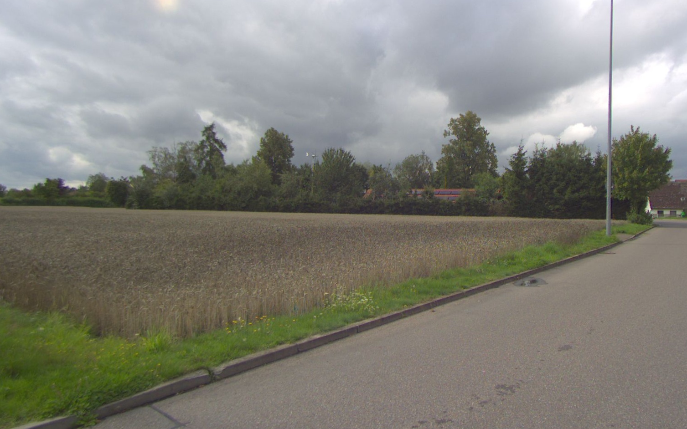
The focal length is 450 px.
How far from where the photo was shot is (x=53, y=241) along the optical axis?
12.0m

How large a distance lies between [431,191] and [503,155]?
12175mm

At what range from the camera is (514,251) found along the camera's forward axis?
40.3ft

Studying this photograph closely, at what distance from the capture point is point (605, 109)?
21.4 meters

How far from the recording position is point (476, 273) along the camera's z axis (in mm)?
9343

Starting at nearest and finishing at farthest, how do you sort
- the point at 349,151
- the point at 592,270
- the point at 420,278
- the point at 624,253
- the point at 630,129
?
the point at 420,278 < the point at 592,270 < the point at 624,253 < the point at 630,129 < the point at 349,151

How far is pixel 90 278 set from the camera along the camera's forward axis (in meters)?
7.19

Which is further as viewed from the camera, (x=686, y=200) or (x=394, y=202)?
(x=686, y=200)

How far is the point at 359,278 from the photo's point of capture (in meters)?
8.53

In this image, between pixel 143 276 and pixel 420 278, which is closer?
pixel 143 276

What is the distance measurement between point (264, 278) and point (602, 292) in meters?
6.14

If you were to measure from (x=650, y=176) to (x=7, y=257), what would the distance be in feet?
158

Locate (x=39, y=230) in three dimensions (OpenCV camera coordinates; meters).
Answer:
(-8.76, 0.45, 13.82)

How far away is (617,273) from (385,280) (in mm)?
6160

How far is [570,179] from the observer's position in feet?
160

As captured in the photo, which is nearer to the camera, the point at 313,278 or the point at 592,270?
the point at 313,278

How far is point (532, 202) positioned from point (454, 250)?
4365 centimetres

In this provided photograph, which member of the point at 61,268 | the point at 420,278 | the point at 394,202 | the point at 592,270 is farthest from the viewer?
the point at 394,202

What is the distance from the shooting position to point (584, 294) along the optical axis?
305 inches

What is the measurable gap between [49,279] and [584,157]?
5270cm

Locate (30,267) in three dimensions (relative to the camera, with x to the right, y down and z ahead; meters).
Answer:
(-4.75, 0.77, 7.31)

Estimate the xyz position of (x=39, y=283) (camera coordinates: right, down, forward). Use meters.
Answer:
(-4.34, 0.95, 6.86)

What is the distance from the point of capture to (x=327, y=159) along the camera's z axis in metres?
67.4
